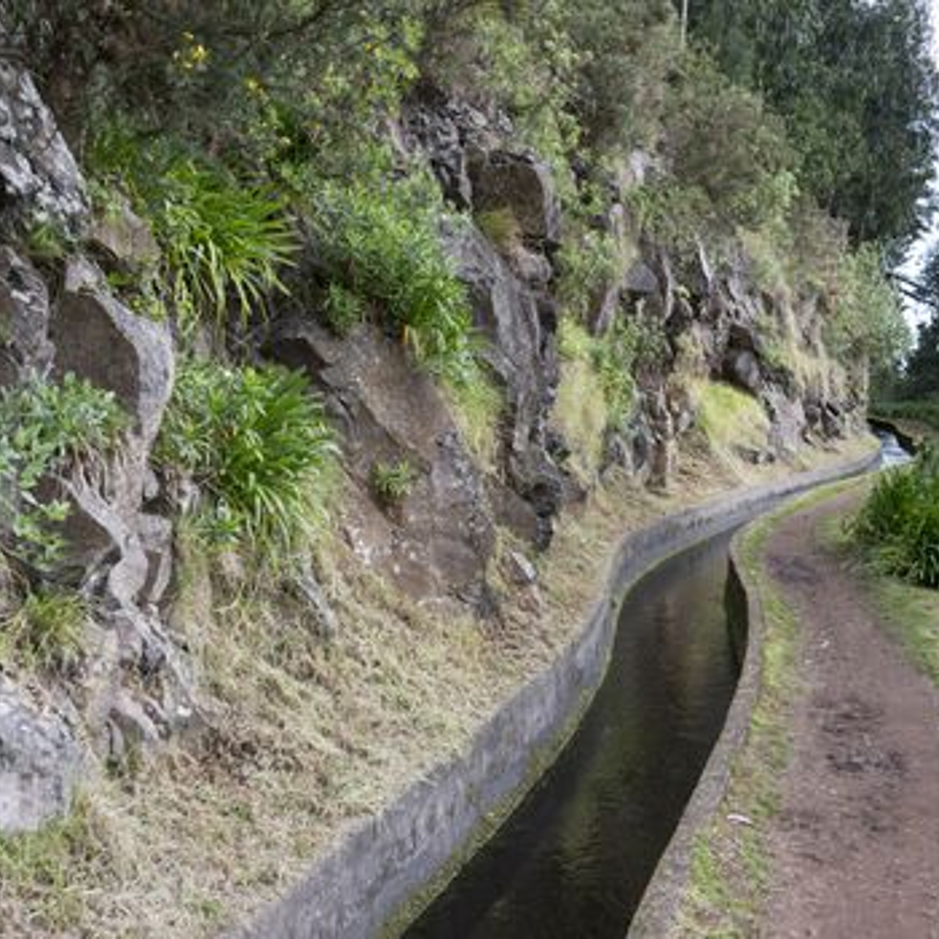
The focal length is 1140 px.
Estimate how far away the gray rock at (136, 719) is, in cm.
525.4
